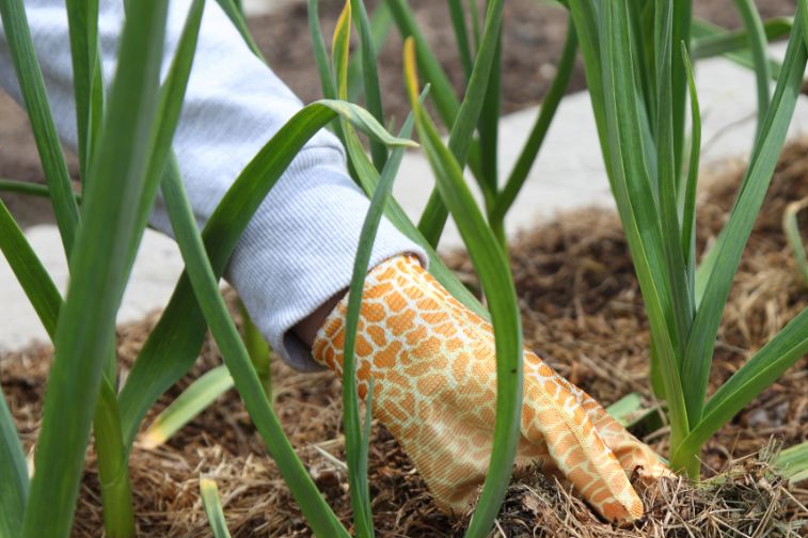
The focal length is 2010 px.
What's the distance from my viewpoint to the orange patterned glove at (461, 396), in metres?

Somewhere near 0.955 metres.

